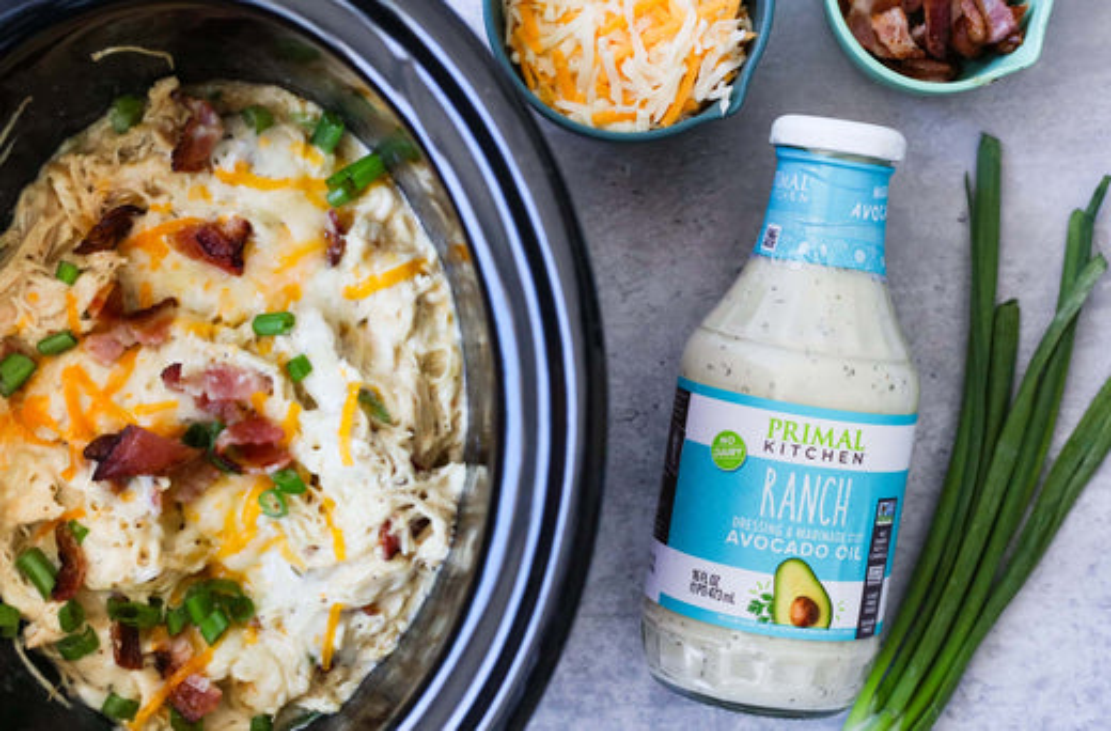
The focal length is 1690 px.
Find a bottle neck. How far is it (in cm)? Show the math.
Position in the image: (827, 212)
Opposite edges: (772, 193), (883, 229)
Size in the image = sqrt((883 - 772)^2 + (229 - 193)^2) = 117 px
Actual size ≈ 3.7 cm
Distance = focal length * actual size / size in the image = 1690 * 3.7 / 117 = 53.4 cm
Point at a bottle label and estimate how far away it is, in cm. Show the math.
Position in the image: (778, 514)
Opposite edges: (661, 501), (896, 526)
Size in the image = sqrt((896 - 661)^2 + (526 - 501)^2) = 236 px
Actual size ≈ 7.7 cm
Distance = focal length * actual size / size in the image = 1690 * 7.7 / 236 = 55.1 cm
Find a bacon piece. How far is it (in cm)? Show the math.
Position in the image: (135, 454)
Opposite edges: (86, 456), (197, 452)
Size in the image = sqrt((197 - 86)^2 + (456 - 452)^2) = 111 px
Actual size ≈ 3.5 cm
Distance = focal length * actual size / size in the image = 1690 * 3.5 / 111 = 53.3 cm
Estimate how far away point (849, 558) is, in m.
0.555
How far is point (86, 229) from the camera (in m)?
0.551
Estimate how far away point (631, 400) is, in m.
0.624
